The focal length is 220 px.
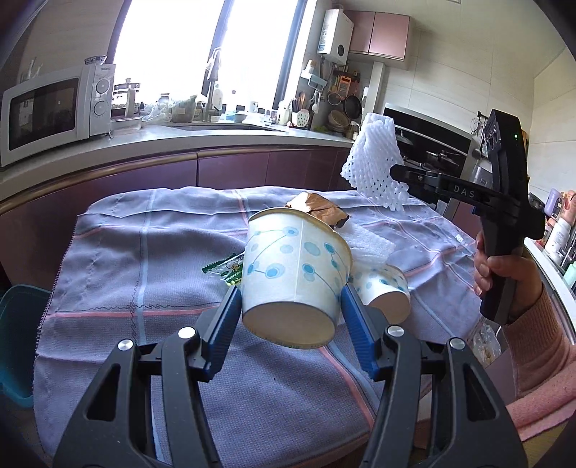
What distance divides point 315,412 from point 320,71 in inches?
87.22

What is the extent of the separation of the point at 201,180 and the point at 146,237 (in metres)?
0.486

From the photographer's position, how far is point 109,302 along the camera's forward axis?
0.155 metres

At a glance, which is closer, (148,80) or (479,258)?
(479,258)

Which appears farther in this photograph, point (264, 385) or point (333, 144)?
point (333, 144)

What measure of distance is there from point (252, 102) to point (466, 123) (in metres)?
1.916

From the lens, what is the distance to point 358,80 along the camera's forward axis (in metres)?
1.848

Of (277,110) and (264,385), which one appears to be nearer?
(264,385)

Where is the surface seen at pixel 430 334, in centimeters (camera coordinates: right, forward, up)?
(17.5, 21.5, -12.7)

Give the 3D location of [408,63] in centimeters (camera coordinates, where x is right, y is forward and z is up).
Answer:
(115.1, 146.3, 165.4)

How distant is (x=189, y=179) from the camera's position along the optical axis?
0.643 metres

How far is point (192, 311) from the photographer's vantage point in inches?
7.39

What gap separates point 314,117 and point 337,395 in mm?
2098

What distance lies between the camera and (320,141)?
46.88 inches

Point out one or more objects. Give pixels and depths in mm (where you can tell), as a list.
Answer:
- brown crumpled wrapper (320, 208): 280 mm
- checked cloth (143, 252): 235 mm
- green wrapper (225, 270): 229 mm
- microwave (54, 107)
- foam sheet (370, 247): 256 mm
- paper cup (295, 273): 115 mm

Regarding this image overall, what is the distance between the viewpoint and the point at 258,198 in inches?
16.73

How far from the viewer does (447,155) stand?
149.1 cm

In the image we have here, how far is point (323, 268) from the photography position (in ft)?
0.407
